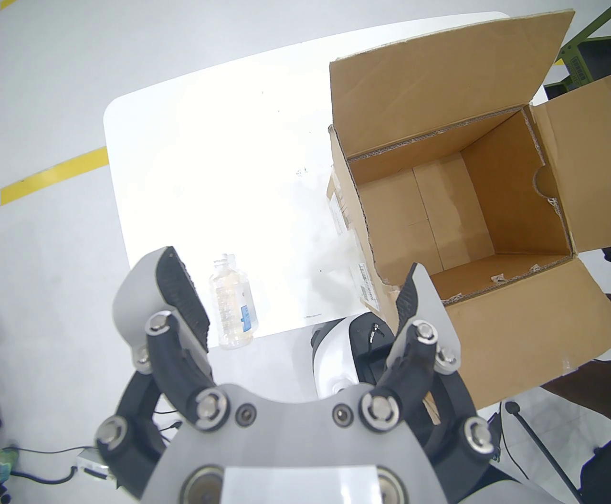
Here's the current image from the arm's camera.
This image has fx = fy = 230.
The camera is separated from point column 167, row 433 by 106.6 cm.
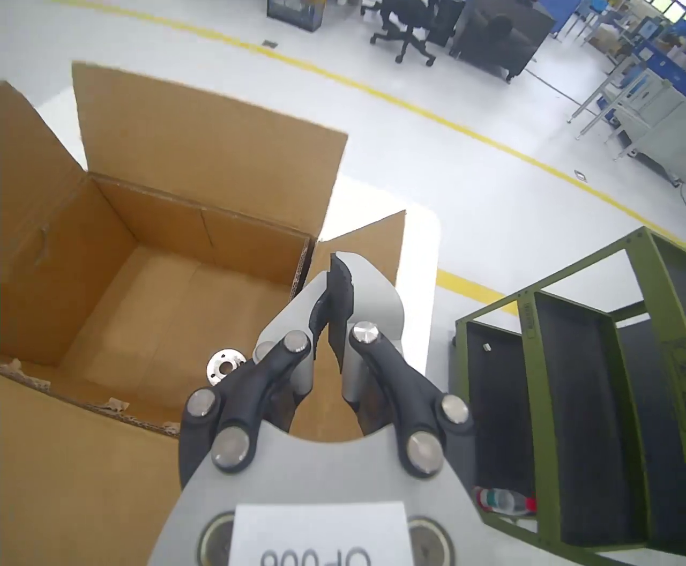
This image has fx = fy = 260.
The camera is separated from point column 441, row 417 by 6.9 cm.
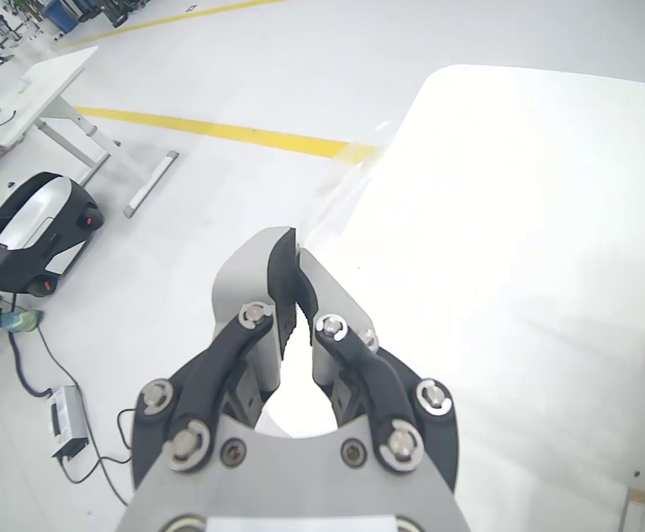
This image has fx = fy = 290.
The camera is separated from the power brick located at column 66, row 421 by 98.8 cm.
